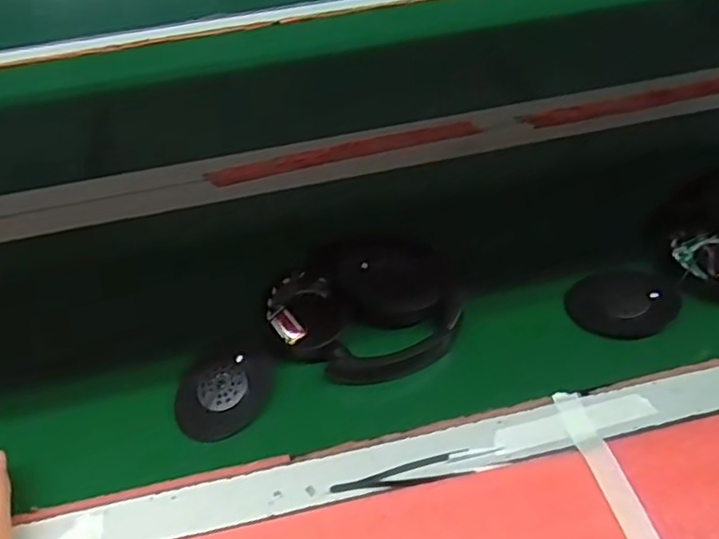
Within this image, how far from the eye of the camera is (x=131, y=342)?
811mm

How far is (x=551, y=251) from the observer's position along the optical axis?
68.1cm

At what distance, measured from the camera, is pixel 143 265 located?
0.799 meters

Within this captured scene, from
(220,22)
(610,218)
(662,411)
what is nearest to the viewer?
(662,411)

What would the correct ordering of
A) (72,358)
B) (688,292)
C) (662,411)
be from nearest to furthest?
(662,411), (688,292), (72,358)

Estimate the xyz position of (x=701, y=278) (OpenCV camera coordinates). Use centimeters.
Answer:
(28.0, 0.8, 52.1)

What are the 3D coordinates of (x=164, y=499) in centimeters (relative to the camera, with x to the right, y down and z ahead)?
(-13.8, 16.3, 45.0)

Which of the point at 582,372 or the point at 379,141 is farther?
the point at 379,141

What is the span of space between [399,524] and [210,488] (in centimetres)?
13.7

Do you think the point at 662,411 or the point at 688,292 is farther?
the point at 688,292

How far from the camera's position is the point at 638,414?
0.465m

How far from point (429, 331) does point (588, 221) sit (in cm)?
25.7

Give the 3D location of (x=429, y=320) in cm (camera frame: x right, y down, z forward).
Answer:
(5.7, 4.2, 51.9)

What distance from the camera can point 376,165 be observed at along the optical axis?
720 mm

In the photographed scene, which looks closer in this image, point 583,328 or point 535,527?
point 535,527

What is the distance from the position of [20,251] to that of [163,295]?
0.176 metres

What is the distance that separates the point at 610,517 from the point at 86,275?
2.138 feet

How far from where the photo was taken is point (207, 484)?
45.5 cm

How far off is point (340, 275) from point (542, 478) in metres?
0.229

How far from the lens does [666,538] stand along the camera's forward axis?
39.9 cm

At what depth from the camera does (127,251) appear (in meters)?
0.792

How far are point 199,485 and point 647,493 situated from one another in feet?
1.002

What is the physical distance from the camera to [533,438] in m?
0.461
